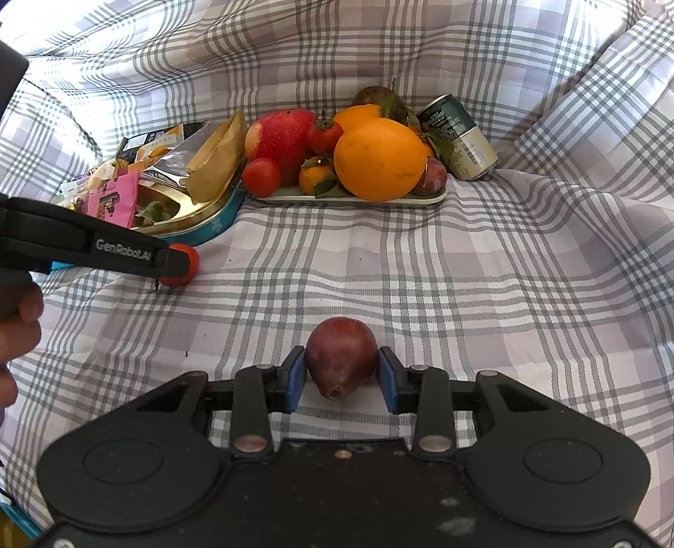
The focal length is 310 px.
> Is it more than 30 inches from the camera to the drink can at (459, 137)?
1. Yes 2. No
2.
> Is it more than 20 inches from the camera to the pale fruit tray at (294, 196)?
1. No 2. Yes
1.
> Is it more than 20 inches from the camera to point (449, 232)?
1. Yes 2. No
2.
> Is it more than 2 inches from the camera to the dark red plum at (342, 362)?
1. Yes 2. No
1.
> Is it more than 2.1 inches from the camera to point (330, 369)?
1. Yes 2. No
1.
